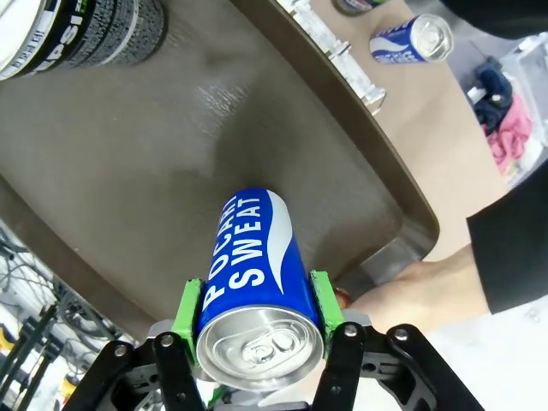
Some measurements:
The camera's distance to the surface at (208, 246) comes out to 25.4 centimeters.
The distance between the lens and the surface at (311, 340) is 11.0 centimeters.
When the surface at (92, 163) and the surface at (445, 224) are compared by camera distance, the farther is the surface at (445, 224).
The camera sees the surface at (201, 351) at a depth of 10.7 centimeters.
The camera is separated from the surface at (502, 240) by 18.3 centimeters.
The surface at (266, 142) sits 22.1 centimeters from the camera.
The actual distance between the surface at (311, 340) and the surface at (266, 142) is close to 14.9 centimeters.
